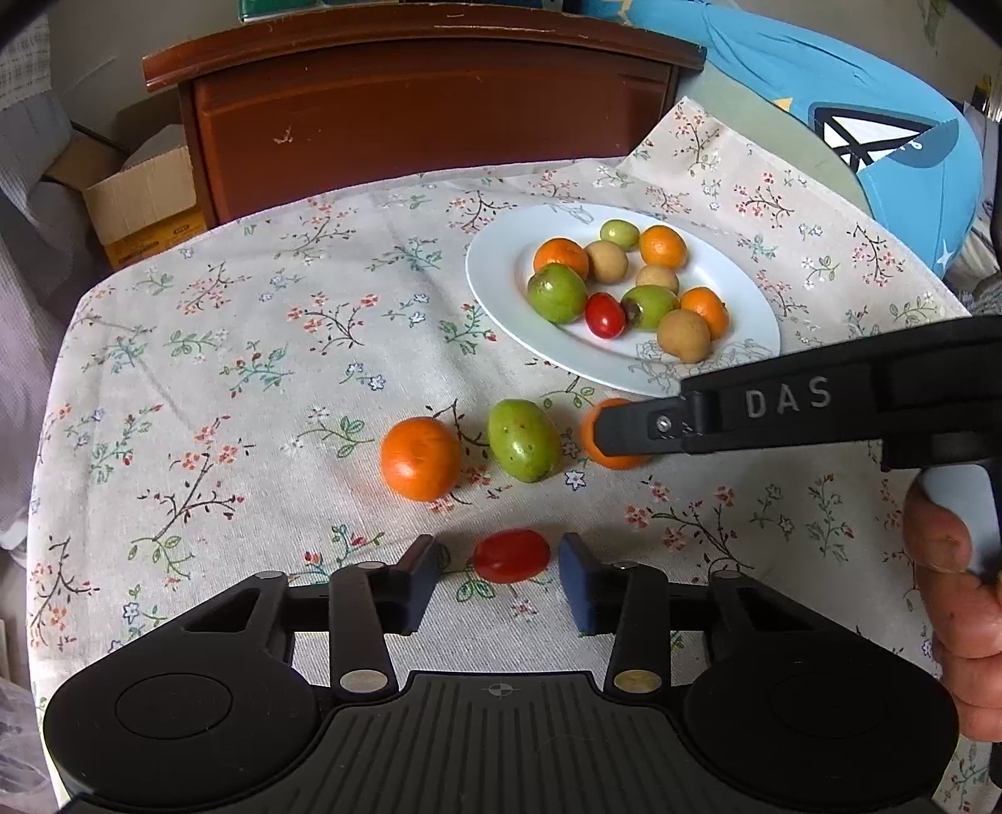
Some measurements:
Which is nearer to us in this shot, the red fruit near (x=603, y=312) or the green fruit near (x=523, y=439)? Format: JSON
Answer:
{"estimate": "green fruit"}
I'm about to grab the green fruit near (x=523, y=439). How wide is it? (Unit: centimeters) Format: JSON
Answer:
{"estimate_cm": 2.6}
